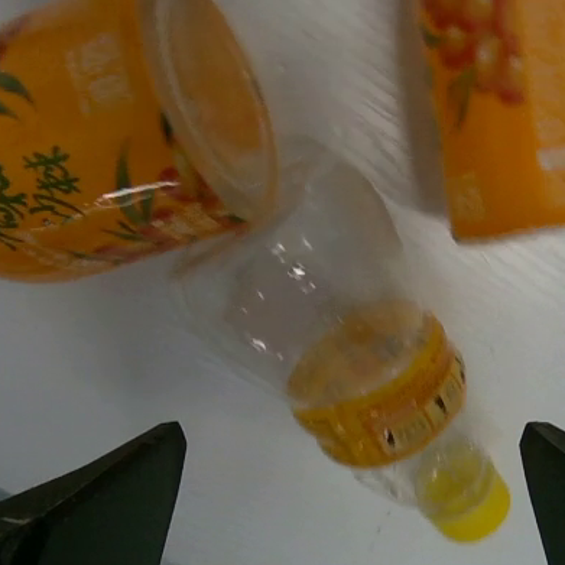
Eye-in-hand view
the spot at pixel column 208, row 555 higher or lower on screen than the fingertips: lower
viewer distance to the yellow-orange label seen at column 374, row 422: 16.7 centimetres
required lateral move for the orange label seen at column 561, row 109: right
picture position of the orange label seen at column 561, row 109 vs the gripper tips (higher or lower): higher
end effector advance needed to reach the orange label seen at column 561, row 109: 4.1 centimetres
